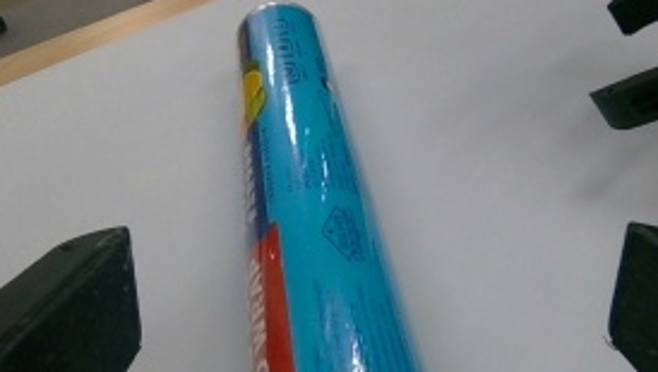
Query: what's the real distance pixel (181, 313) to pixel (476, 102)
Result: 228 mm
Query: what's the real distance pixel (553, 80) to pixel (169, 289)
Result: 282 mm
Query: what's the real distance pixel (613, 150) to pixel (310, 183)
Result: 191 mm
